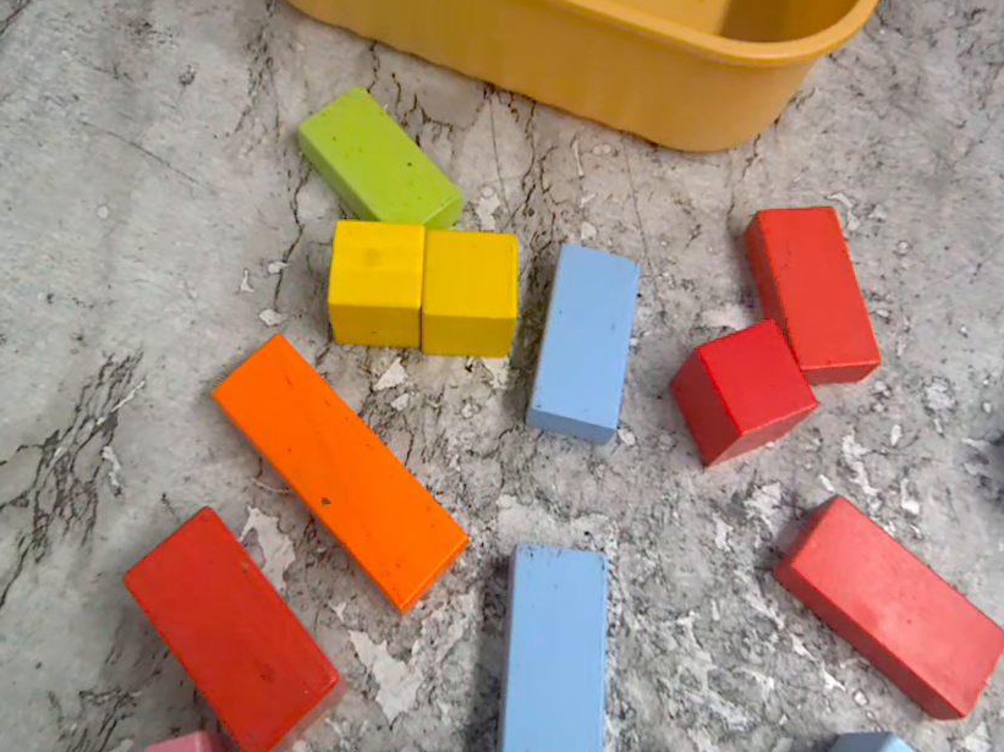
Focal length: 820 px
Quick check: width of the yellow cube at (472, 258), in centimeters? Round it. Best guess: 3cm.
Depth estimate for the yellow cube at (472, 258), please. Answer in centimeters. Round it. It's 26cm away.
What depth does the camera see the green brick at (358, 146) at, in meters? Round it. About 0.29m.
